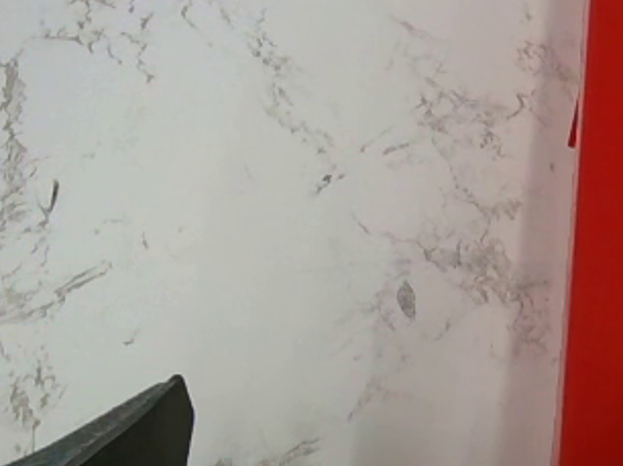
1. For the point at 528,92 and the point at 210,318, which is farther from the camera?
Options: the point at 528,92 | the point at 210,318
the point at 528,92
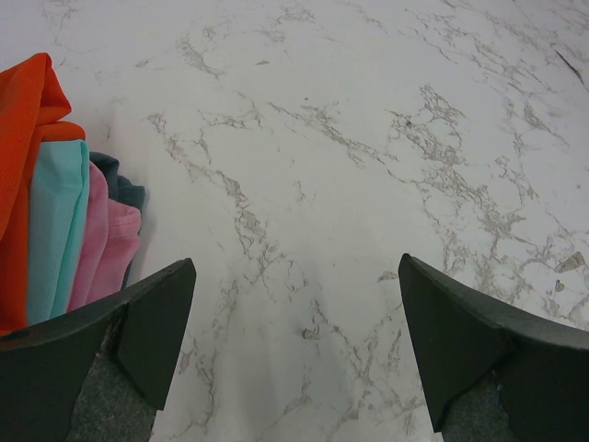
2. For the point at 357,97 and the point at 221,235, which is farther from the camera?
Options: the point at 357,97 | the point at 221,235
the point at 357,97
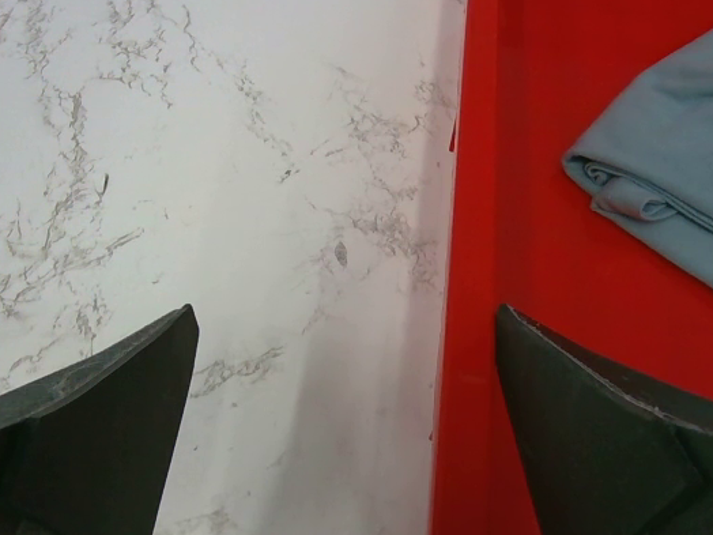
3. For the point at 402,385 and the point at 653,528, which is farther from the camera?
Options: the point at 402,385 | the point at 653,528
the point at 402,385
